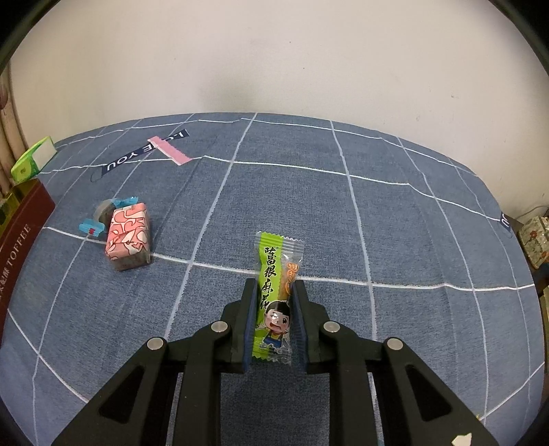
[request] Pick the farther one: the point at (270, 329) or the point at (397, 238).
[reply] That's the point at (397, 238).
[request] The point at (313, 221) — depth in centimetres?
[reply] Around 16.9 cm.
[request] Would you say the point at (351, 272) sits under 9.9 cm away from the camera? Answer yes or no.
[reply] No.
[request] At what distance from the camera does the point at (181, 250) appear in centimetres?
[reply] It's roughly 14.5 cm from the lens.
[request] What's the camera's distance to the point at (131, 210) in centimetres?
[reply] Approximately 13.7 cm.
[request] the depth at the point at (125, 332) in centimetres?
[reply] I'd say 10.1 cm.
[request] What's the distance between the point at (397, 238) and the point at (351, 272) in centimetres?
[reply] They're about 6.1 cm apart.
